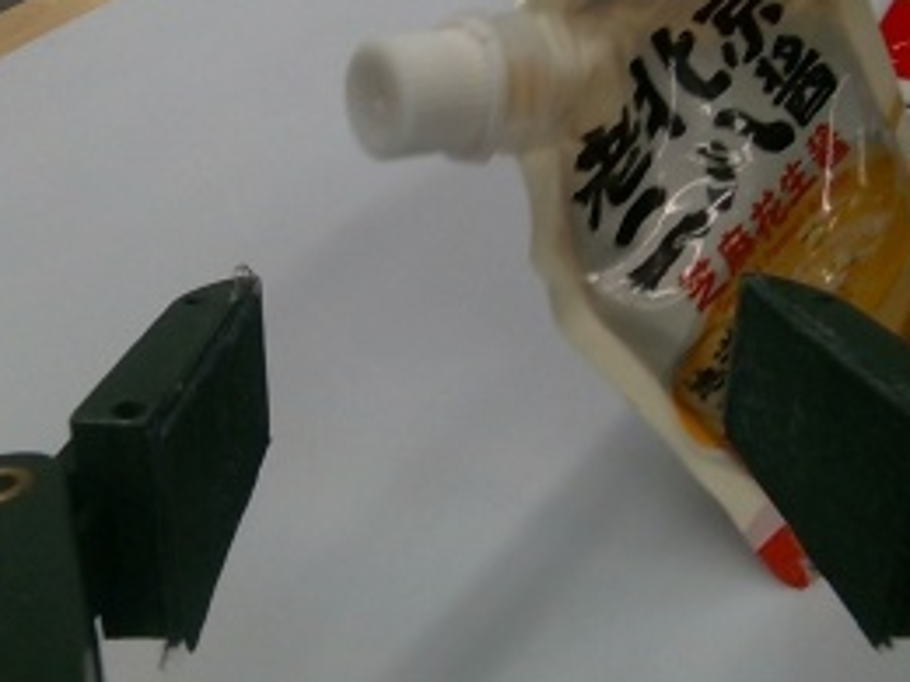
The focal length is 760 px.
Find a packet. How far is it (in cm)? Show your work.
Location: (687, 99)
Edges: (567, 330), (876, 35)
Size in the image = √((876 - 567)² + (330 - 35)²) = 427 px
Physical size ≈ 8.3 cm
Distance = focal length × physical size / size in the image = 760 × 8.3 / 427 = 14.8 cm
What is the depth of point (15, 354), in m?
0.254
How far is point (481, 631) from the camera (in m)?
0.183
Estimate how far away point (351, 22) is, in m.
0.359
